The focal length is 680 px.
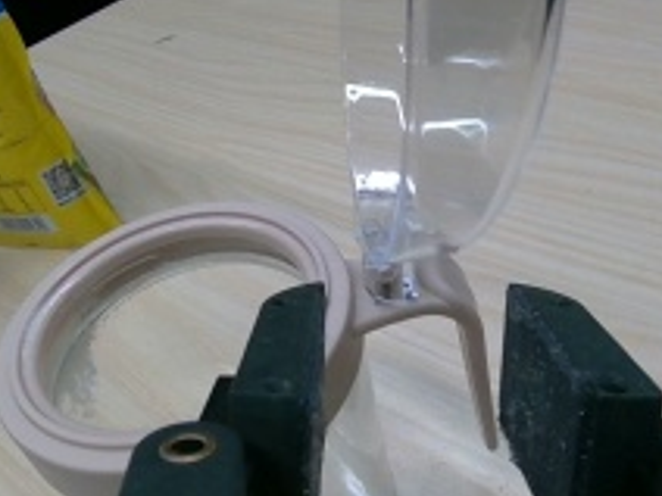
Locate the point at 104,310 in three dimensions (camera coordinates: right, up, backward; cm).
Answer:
(-5.9, -1.6, -17.7)

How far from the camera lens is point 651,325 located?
23.7 cm

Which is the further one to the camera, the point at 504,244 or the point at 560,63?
the point at 560,63

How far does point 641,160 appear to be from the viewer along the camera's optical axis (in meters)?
0.31

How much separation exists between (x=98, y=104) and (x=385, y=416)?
0.32 meters

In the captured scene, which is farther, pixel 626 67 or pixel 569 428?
pixel 626 67

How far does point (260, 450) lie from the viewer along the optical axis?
0.07 metres

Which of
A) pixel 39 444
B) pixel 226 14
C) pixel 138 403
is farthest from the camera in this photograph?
pixel 226 14

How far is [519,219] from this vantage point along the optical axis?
0.960ft

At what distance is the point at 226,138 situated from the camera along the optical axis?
0.39m

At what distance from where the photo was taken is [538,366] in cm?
8.8

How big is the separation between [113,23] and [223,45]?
0.12 meters

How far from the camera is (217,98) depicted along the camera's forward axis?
0.43 metres

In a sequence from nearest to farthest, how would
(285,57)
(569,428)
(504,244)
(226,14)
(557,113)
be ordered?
(569,428), (504,244), (557,113), (285,57), (226,14)

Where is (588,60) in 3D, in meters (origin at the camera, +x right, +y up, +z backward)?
(0.147, 0.106, -0.388)

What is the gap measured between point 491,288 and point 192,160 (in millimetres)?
189

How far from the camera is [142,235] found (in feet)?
0.57

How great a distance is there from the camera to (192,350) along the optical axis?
0.876 ft

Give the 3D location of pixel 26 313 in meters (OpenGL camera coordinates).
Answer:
(-0.070, -0.015, -0.157)

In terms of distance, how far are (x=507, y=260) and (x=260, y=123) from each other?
0.595ft

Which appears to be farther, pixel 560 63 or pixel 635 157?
pixel 560 63

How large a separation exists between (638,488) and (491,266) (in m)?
0.20
